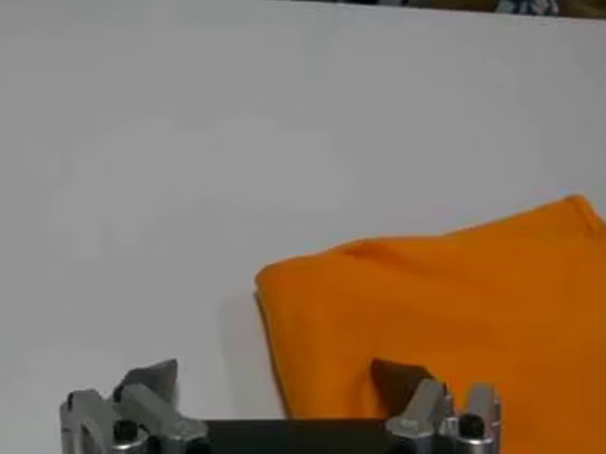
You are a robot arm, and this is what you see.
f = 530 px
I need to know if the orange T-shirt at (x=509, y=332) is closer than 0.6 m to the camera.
yes
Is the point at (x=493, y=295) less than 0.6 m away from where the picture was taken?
yes
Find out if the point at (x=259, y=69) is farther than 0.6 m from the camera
no
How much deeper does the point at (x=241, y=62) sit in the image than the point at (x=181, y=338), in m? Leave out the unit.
0.204
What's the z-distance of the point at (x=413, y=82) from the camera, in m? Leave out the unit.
0.503
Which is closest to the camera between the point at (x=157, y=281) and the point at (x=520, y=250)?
point at (x=157, y=281)
